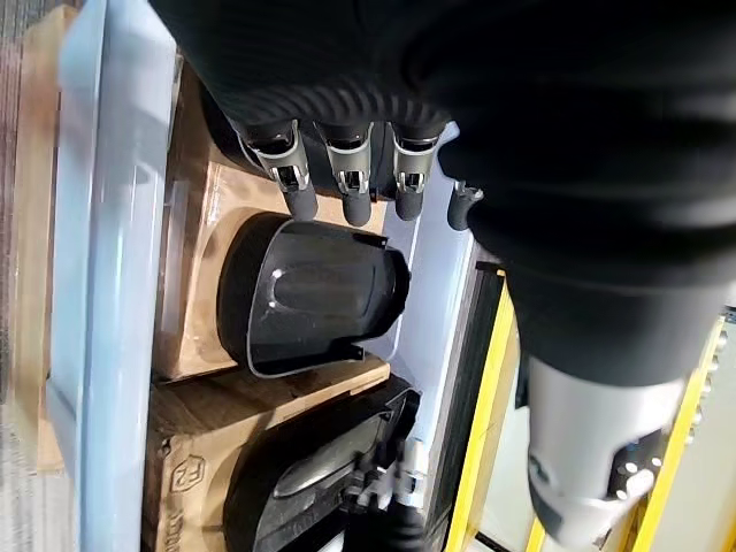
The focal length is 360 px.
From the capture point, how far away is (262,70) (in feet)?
0.238

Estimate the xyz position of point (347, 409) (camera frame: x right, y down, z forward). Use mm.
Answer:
(-30, 120, 380)

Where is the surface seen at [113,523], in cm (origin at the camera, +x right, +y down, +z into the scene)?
(-13.6, 11.8, 18.6)

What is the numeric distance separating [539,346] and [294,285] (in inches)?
11.55

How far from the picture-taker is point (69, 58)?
0.314 meters

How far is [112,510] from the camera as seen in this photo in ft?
0.605

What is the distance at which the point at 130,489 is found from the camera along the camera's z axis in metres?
0.189

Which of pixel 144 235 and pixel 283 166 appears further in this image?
pixel 144 235

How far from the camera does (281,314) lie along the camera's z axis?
0.331m

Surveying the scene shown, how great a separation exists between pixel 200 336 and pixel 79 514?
13.0cm

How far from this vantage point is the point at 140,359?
182 millimetres

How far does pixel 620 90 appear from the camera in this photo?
43mm

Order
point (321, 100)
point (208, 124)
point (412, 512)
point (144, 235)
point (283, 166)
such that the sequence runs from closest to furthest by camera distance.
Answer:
point (321, 100) → point (283, 166) → point (144, 235) → point (208, 124) → point (412, 512)

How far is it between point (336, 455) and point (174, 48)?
0.330 m

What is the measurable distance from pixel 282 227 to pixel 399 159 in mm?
148

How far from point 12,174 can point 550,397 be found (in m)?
0.555

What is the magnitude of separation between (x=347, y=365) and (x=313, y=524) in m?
0.158

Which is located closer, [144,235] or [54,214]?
[144,235]

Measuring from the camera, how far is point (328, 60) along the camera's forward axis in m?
0.065

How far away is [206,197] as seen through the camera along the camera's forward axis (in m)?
0.259

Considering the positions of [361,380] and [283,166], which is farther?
[361,380]

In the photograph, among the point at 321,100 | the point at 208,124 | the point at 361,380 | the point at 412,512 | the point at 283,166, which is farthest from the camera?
the point at 361,380

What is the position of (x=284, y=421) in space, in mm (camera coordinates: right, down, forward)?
(-81, 111, 321)
